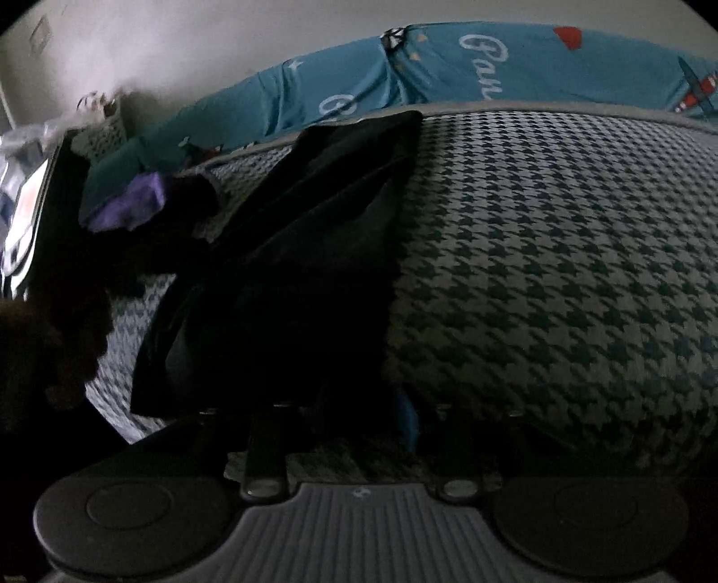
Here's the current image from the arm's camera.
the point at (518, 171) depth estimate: 12.0 inches.
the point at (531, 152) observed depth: 12.8 inches.
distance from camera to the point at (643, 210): 8.4 inches.
